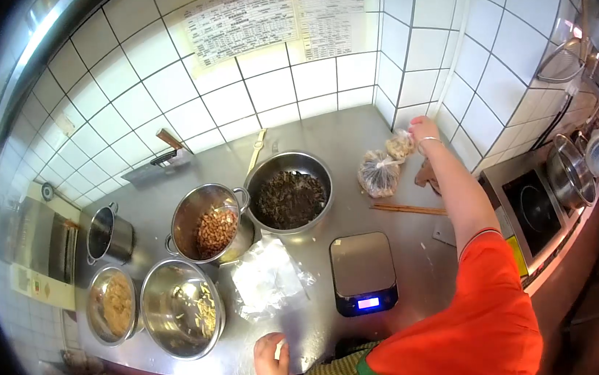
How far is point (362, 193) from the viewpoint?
63.4 cm

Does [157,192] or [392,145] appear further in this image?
[157,192]

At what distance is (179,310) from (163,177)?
1.844 ft

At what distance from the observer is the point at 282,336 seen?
14.38 inches

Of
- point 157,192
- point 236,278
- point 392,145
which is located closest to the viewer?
point 236,278

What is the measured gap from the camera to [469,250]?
0.773ft

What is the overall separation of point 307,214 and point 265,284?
0.222 meters

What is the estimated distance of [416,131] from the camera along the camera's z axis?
1.470ft

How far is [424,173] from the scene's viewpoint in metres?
0.605

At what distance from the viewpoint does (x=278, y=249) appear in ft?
1.839

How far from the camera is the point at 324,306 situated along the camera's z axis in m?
0.496

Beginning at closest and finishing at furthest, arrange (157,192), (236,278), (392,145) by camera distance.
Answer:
(236,278)
(392,145)
(157,192)

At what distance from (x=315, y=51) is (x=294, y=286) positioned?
66.6 centimetres

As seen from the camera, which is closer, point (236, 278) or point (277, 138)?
point (236, 278)

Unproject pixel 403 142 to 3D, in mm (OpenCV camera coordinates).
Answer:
(296, -130, 581)

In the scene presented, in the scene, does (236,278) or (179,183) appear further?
(179,183)

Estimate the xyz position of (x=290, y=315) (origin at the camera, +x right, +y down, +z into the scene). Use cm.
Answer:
(-2.7, 32.1, 50.1)

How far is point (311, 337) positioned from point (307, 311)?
0.245ft

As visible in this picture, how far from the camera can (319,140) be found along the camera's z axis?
828 mm

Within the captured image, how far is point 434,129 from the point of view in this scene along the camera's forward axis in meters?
0.425

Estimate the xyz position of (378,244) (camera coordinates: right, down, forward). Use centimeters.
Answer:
(20.0, 14.5, 53.2)

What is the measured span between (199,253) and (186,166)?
0.413m

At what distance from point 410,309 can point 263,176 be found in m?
0.568
